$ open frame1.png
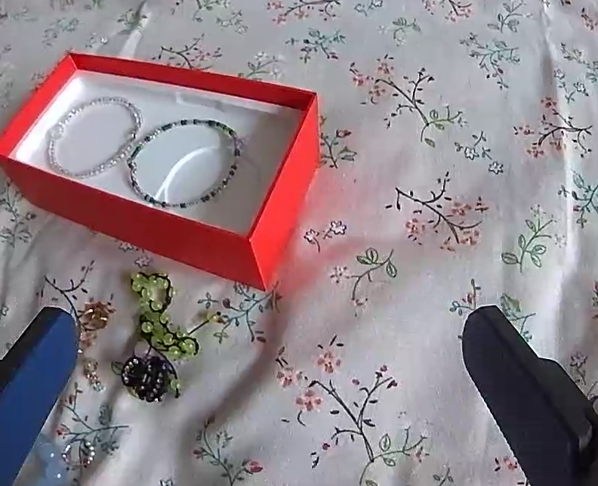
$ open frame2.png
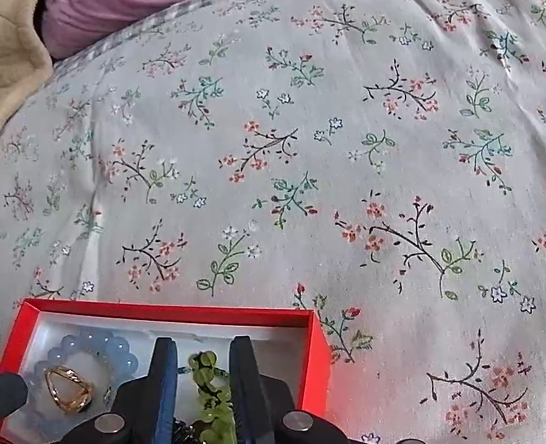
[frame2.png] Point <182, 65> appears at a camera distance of 32.5 centimetres.
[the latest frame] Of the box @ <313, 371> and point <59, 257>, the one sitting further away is point <59, 257>.
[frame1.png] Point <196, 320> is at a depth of 24.1 centimetres.
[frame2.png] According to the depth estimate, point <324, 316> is 20.0 centimetres from the camera.
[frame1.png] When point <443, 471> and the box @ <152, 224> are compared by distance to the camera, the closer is point <443, 471>.
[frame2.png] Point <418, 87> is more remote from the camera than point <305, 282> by 4.1 centimetres.
